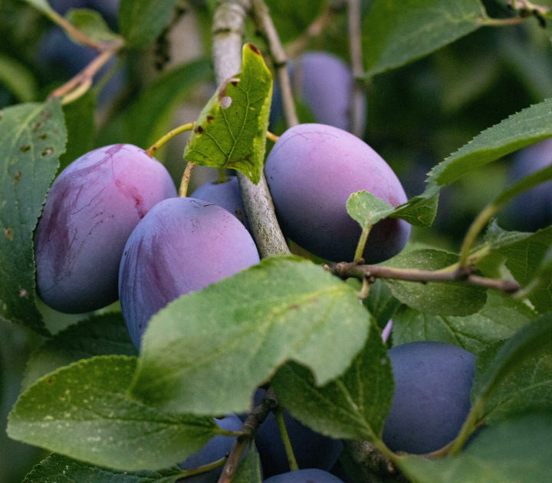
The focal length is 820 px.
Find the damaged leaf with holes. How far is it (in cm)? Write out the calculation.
Location: (236, 120)
Edge pixels: (219, 166), (259, 53)
Apparent size = sqrt((259 - 219)^2 + (166 - 53)^2) = 120 px
Real size: about 3.0 cm
Distance from the camera = focal length * real size / apparent size = 820 * 3.0 / 120 = 20.5 cm
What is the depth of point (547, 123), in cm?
19.5
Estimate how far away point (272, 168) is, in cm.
24.7
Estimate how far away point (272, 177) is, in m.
0.246
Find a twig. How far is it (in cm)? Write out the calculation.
Location: (418, 275)
Edge pixels: (328, 268), (518, 285)
Apparent size = sqrt((518 - 328)^2 + (285 - 268)^2) = 191 px
Real size: about 4.6 cm
Distance from the camera = focal length * real size / apparent size = 820 * 4.6 / 191 = 19.7 cm
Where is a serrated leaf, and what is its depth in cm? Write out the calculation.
Location: (249, 335)
Edge pixels: (134, 381), (357, 298)
Apparent size = sqrt((357 - 134)^2 + (381 - 298)^2) = 238 px
Real size: about 5.1 cm
Distance from the camera = focal length * real size / apparent size = 820 * 5.1 / 238 = 17.6 cm
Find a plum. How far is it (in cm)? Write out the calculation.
Location: (94, 225)
Edge pixels: (51, 306), (134, 147)
Apparent size = sqrt((134 - 51)^2 + (306 - 147)^2) = 179 px
Real size: about 5.3 cm
Distance from the camera = focal length * real size / apparent size = 820 * 5.3 / 179 = 24.3 cm
